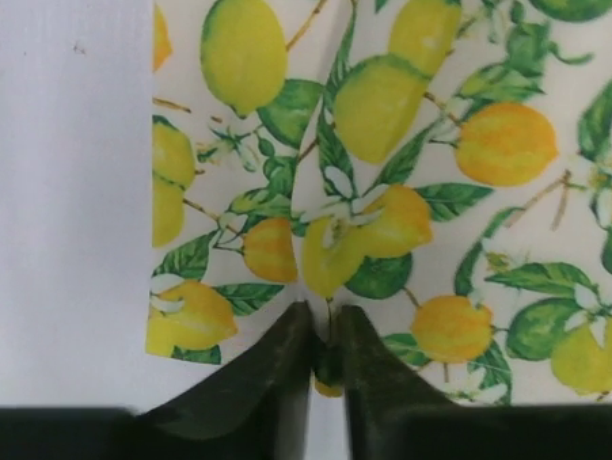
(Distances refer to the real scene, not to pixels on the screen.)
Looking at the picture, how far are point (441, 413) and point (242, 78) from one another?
0.128 meters

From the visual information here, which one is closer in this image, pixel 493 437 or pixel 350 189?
pixel 493 437

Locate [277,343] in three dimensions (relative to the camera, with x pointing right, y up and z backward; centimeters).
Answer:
(-0.6, -2.3, -10.9)

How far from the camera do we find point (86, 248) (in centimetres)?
16.7

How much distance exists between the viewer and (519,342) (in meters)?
0.152

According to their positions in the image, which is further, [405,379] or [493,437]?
[405,379]

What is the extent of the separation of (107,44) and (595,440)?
149mm

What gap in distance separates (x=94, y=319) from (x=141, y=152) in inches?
2.36

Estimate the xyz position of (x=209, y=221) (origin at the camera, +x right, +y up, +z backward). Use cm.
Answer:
(-2.9, 0.2, -16.4)

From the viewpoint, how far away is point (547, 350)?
0.497 ft

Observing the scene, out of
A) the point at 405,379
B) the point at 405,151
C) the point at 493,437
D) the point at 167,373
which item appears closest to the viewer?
the point at 493,437

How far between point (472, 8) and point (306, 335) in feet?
0.300

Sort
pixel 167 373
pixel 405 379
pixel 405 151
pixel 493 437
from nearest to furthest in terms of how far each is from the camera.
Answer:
pixel 493 437 → pixel 405 379 → pixel 405 151 → pixel 167 373

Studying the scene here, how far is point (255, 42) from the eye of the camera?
0.143 m

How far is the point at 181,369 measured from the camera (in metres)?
0.184

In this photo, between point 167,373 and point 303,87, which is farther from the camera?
point 167,373

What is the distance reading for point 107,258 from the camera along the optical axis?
169 millimetres

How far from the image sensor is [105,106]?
152mm

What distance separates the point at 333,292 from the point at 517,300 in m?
0.053

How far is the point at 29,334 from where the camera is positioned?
18.1 centimetres

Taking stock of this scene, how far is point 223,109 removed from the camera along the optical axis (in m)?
0.150

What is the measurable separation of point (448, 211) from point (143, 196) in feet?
0.292

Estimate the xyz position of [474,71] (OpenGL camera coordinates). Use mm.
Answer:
(42, 40, -131)
